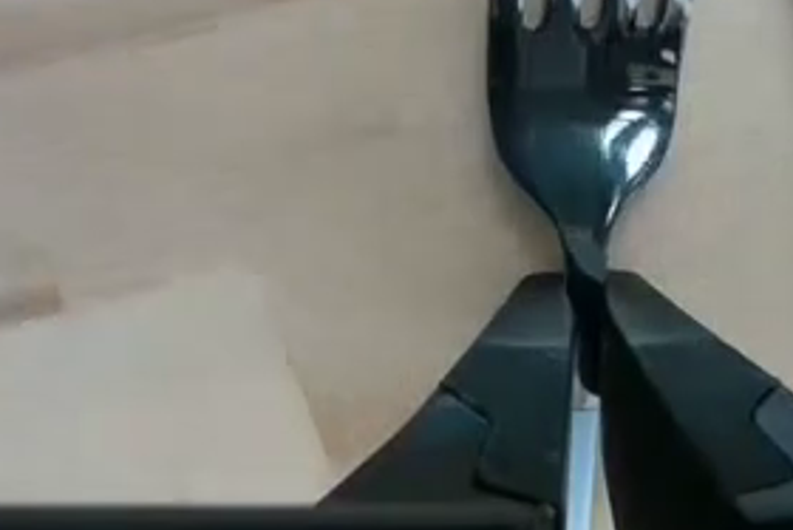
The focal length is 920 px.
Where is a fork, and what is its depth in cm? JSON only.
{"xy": [582, 63], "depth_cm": 9.6}
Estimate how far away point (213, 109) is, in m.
0.094
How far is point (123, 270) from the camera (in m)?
0.100
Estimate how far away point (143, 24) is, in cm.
9.1
